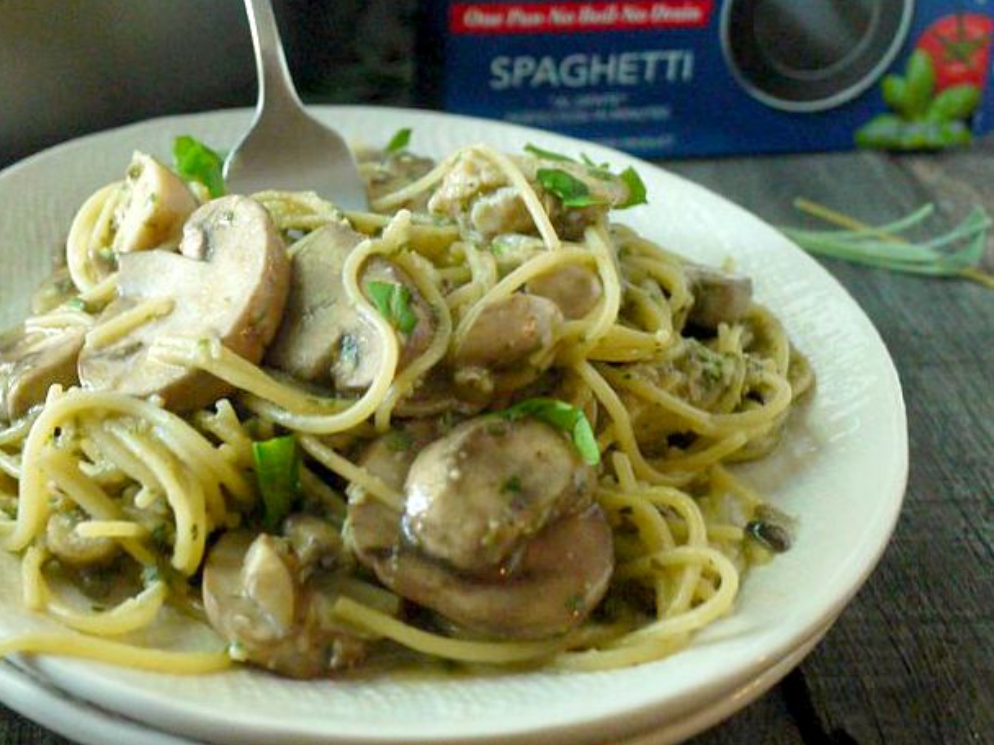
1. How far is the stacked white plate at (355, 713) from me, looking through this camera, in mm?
Looks like 387 mm.
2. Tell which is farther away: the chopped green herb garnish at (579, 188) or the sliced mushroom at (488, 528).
The chopped green herb garnish is more distant.
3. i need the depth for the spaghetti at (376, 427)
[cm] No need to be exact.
44 cm.
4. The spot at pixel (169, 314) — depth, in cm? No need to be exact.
The spot at pixel (169, 314) sits about 46 cm away.
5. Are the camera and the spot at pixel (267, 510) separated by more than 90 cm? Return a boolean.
false
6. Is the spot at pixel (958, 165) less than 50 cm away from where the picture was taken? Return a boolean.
false
